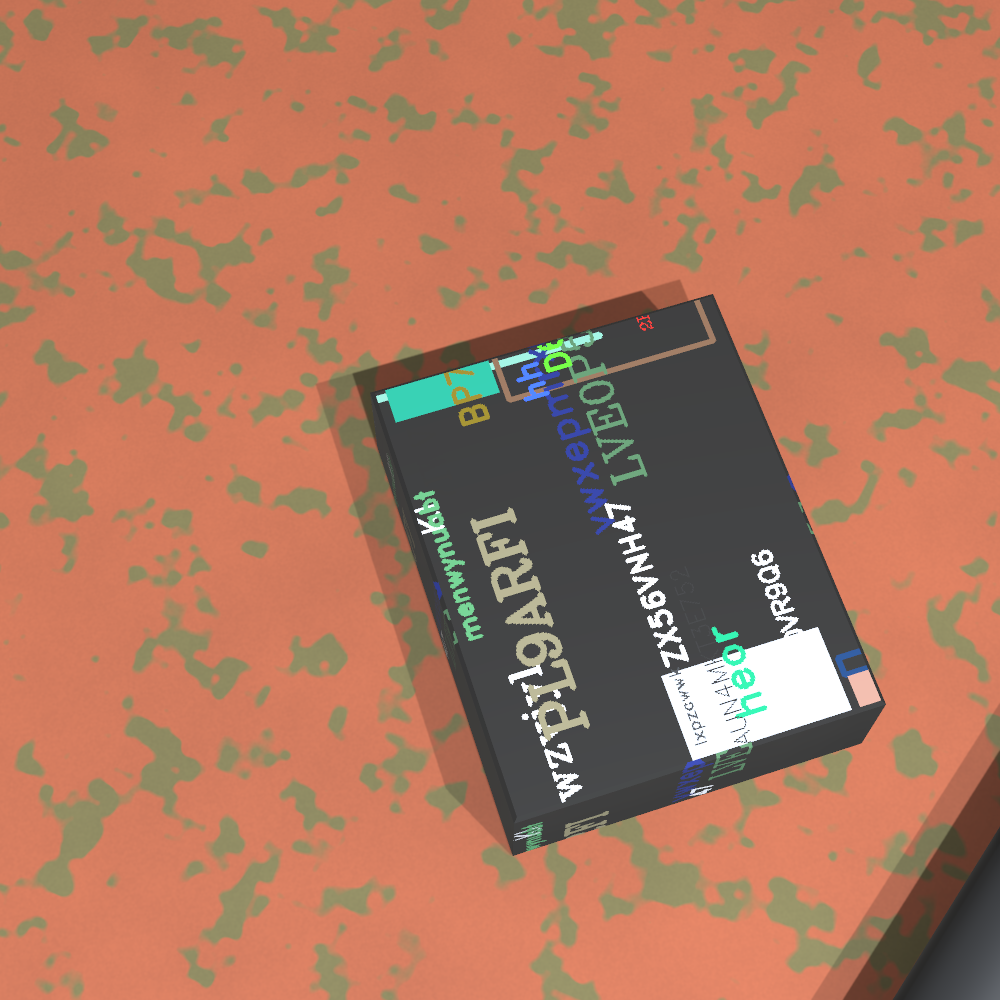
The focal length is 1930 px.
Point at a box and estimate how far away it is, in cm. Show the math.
Location: (621, 573)
Edges: (553, 340), (703, 793)
Size in the image = √((703 - 553)² + (793 - 340)²) = 477 px
Actual size ≈ 9.3 cm
Depth = focal length × actual size / size in the image = 1930 × 9.3 / 477 = 37.6 cm
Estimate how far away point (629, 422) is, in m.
0.376
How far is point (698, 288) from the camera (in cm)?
41.9
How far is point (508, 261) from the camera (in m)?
0.422
